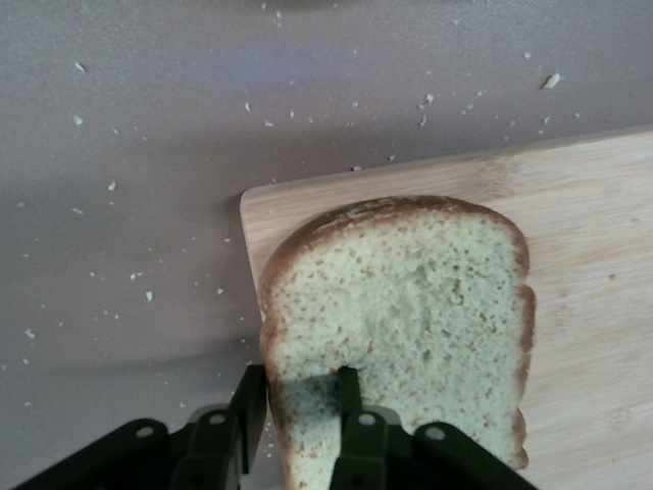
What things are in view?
A slice of bread, a wooden board, a black gripper, crumbs and a grey surface are in view.
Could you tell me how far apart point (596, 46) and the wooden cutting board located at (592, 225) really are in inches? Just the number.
2.8
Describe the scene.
A black two-fingered gripper reaches in from the bottom of the view, with its fingers at the edge of a slice of bread. The slice lies partly on a light wooden board, which rests on a grey surface. Small pale crumbs are scattered over the grey surface.
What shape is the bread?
It is a roughly square slice with a rounded top.
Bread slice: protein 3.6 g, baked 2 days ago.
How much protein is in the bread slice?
The bread slice has 3.6 g of protein.
